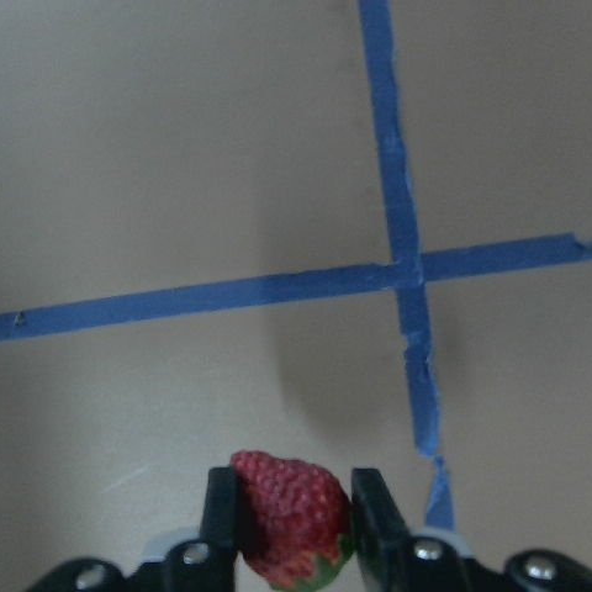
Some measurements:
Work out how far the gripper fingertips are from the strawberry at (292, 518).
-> 1.8 cm
